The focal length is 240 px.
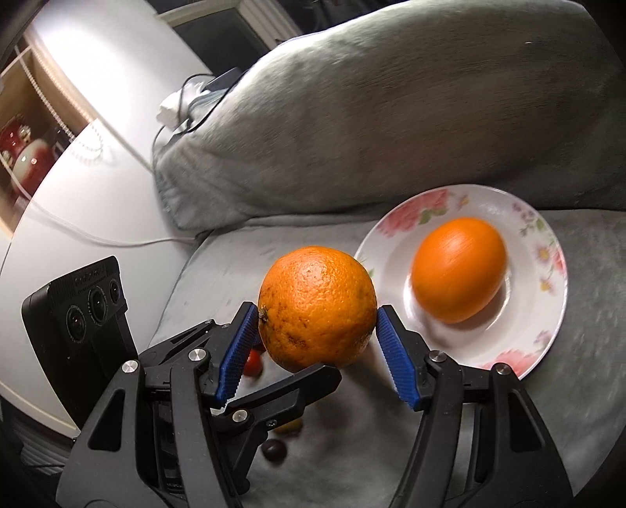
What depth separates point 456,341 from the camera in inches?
5.69

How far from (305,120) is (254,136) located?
64 millimetres

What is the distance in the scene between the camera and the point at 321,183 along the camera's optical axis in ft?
0.801

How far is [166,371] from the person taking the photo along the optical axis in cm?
6.8

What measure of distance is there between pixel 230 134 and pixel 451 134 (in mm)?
210

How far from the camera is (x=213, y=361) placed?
72mm

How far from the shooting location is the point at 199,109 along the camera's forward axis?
0.805ft

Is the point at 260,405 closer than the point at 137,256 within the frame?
Yes

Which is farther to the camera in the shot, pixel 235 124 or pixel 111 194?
pixel 111 194

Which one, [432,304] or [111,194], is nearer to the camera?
[432,304]

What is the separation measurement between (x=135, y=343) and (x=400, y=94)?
22.82 inches

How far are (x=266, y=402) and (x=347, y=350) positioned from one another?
0.044 metres

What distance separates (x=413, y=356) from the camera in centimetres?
7.5

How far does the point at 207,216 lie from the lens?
0.419m

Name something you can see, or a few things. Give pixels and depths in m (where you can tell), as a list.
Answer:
- blanket (587, 383)
- big grey pillow (391, 110): 0.147 m

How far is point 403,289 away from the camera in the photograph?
0.634 feet

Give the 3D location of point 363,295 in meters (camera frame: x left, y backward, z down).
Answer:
(-0.023, -0.108, 0.023)

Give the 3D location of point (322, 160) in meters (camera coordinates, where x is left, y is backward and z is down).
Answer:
(-0.007, -0.213, -0.080)
